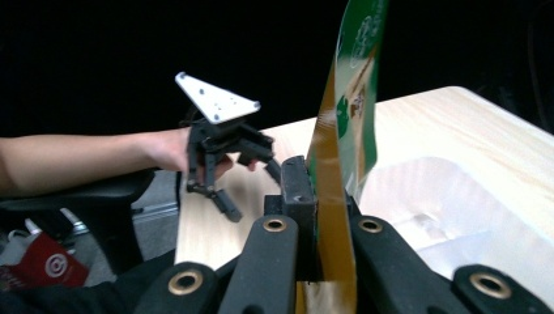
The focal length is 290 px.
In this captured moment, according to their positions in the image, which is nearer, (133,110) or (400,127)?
(400,127)

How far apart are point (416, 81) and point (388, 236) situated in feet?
3.990

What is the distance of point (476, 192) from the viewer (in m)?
0.282

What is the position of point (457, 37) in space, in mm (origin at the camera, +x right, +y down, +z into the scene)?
(679, -448, 1055)

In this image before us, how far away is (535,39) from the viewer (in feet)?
3.657

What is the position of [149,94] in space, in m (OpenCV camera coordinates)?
(-0.426, -0.208, 0.950)

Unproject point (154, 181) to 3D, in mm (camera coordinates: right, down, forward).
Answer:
(-652, 130, 1517)

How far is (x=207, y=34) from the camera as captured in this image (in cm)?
87.5

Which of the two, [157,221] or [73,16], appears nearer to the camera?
[73,16]

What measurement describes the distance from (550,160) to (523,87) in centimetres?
109.5

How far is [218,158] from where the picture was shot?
0.358m

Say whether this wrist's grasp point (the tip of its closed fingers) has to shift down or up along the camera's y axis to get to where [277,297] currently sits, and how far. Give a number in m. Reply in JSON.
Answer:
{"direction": "down", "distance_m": 0.018}

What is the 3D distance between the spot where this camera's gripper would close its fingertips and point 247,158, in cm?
27.3

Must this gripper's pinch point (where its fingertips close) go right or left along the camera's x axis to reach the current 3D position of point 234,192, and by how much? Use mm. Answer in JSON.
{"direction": "left", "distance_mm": 76}

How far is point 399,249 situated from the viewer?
61 mm

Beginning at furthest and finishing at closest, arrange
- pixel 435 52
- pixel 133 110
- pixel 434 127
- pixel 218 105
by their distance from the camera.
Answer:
pixel 435 52, pixel 133 110, pixel 434 127, pixel 218 105

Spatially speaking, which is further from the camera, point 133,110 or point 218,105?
point 133,110

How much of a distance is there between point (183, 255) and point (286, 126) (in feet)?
1.048

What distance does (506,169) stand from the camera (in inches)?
16.07

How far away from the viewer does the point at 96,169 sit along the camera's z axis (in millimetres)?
410

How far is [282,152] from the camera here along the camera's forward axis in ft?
1.698

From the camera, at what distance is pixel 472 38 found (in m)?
1.075

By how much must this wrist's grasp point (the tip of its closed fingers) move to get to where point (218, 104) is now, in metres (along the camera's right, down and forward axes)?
(-0.072, -0.064, 0.197)

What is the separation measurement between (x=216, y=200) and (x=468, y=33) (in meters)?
1.196

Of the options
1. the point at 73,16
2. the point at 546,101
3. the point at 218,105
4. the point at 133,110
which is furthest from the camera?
the point at 546,101

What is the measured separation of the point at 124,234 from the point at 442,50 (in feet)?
3.933

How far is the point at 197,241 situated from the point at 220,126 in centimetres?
17.0
